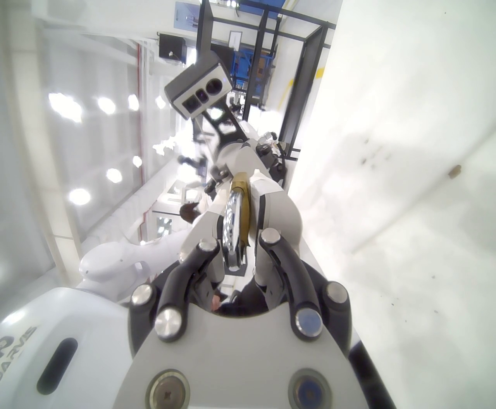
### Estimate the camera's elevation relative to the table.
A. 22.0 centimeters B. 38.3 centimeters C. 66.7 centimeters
A

